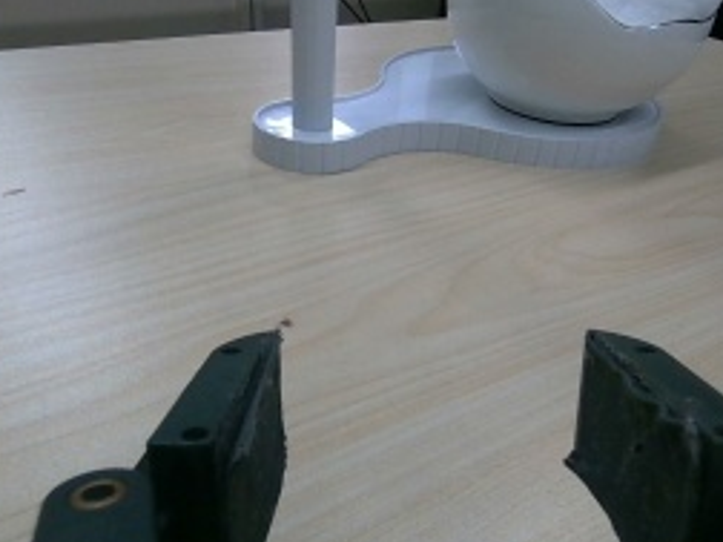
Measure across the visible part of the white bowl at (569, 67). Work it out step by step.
Real size ~ 11.3 cm
Opposite edges: (463, 55), (695, 55)
Size in the image = 695 - 463 = 232 px
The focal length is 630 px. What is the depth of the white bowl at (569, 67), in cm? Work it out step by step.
Distance = focal length * real size / size in the image = 630 * 11.3 / 232 = 30.7 cm
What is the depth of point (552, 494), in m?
0.16
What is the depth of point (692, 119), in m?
0.40
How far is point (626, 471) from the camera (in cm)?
8.7
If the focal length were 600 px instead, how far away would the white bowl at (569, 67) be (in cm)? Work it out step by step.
Distance = focal length * real size / size in the image = 600 * 11.3 / 232 = 29.2 cm
